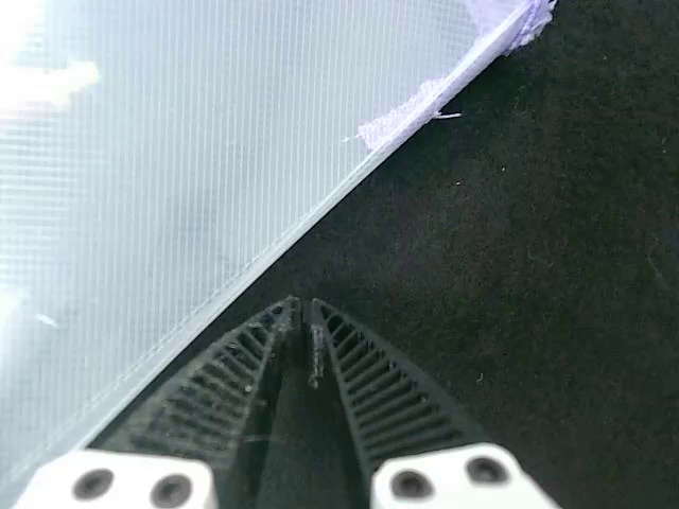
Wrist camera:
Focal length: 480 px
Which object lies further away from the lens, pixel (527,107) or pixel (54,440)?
pixel (527,107)
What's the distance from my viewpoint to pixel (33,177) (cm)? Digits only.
15
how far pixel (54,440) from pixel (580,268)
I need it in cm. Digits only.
18
